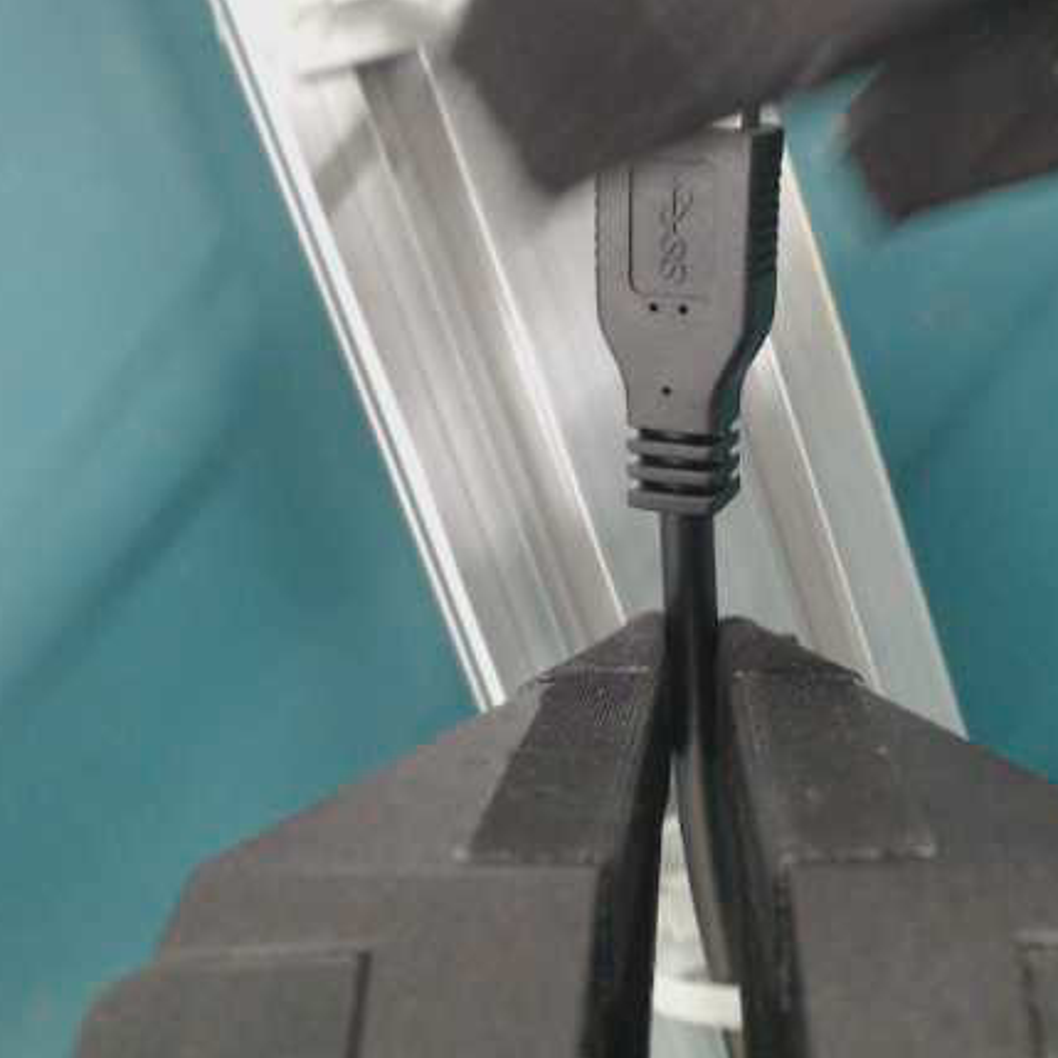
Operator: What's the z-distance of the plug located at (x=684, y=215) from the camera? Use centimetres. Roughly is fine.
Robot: 14 centimetres
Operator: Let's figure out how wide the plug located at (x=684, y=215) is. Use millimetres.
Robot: 16 millimetres
